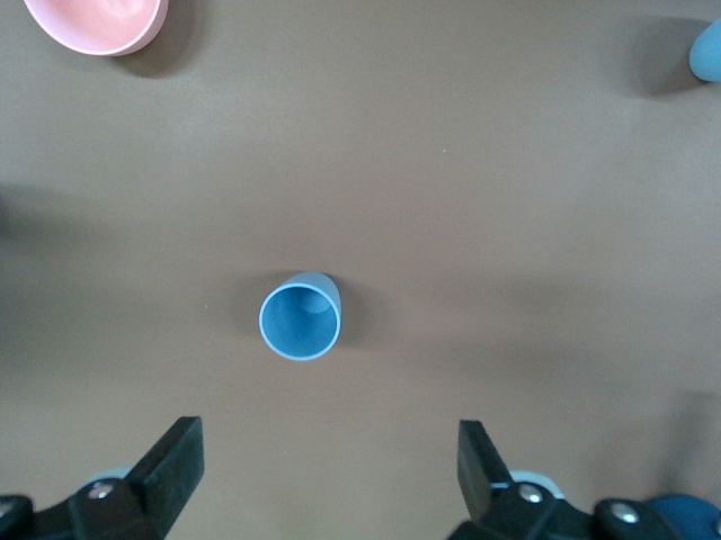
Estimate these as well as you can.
From the camera, how far is the spot at pixel column 570, row 221 (inches)? Leave out the unit.
=> 19.6
Tell me the distance from the camera to the spot at pixel column 187, row 241. [inches] Leave out the unit.
=> 20.3
What is the depth value of the spot at pixel column 67, row 210 (inches)? Leave out the unit.
=> 20.1
How far off is the spot at pixel column 186, row 164 from the spot at pixel column 570, row 221 (inches)? Leave out the unit.
=> 17.5
